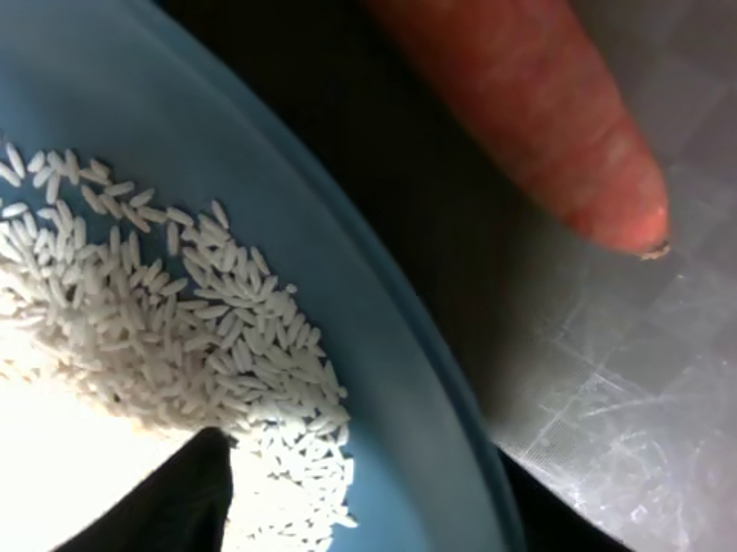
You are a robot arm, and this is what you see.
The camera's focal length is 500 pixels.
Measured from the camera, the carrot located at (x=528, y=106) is 3 inches away.
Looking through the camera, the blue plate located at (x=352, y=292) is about 4 inches away.
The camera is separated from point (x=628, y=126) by 3 inches.
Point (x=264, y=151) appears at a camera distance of 3 inches.
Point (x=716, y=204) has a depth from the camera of 3 inches.
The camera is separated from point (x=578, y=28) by 3 inches.
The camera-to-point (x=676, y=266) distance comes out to 4 inches.
